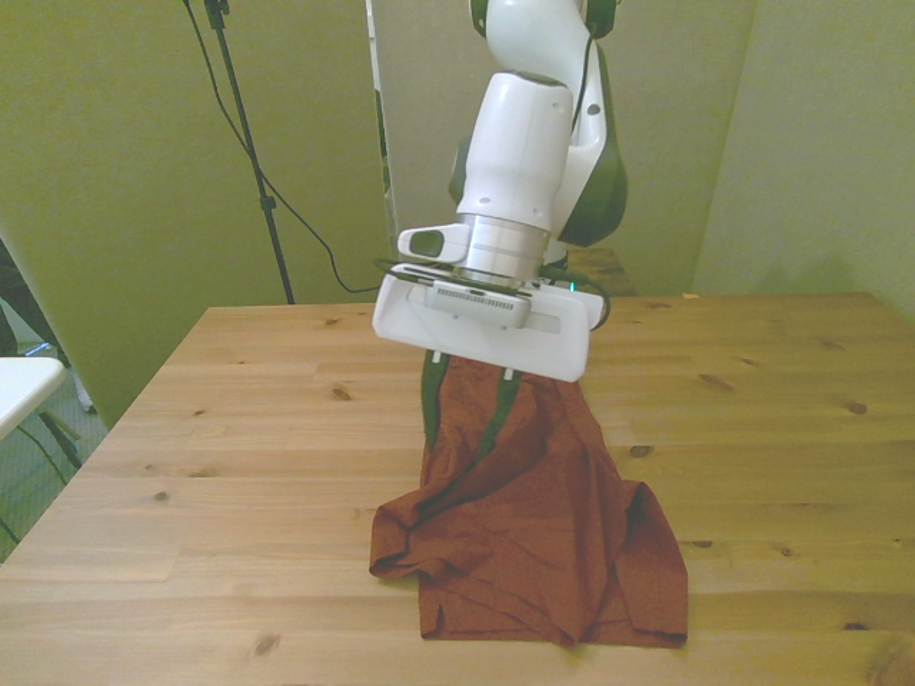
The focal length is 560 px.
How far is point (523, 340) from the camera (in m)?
0.505
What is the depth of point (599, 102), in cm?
60.4
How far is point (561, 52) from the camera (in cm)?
62.4
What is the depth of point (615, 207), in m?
0.558
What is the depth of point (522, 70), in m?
0.665
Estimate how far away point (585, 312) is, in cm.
49.2
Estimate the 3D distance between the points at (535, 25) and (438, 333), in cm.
37.5
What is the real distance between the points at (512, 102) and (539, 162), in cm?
5.4
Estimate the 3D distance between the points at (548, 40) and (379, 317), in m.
0.372
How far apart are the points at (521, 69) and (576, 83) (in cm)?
7.8
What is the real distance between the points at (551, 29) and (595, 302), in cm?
33.2
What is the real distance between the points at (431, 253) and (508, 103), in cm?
14.0
